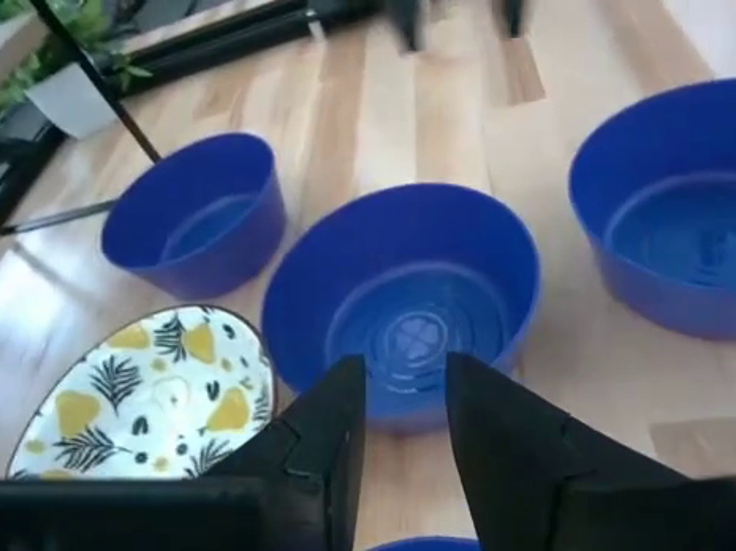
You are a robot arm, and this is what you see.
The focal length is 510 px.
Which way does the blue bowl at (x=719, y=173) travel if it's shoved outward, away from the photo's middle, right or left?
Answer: right
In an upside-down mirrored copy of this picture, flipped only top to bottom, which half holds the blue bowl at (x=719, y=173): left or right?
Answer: right
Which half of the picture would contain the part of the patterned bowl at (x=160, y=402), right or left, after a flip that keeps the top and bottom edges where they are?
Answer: right
